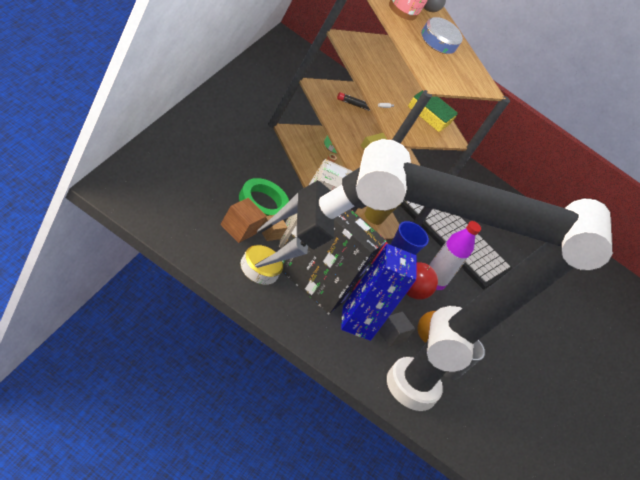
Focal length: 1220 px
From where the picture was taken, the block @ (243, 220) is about 8.4 feet away.
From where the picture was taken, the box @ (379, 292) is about 8.1 feet away.
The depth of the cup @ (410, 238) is 9.2 feet.
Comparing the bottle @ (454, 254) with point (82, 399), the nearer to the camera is the bottle @ (454, 254).
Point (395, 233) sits 9.3 feet from the camera.
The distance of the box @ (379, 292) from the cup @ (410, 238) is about 1.2 feet.
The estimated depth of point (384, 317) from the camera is 8.3 feet.
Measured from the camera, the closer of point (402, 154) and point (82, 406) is point (402, 154).
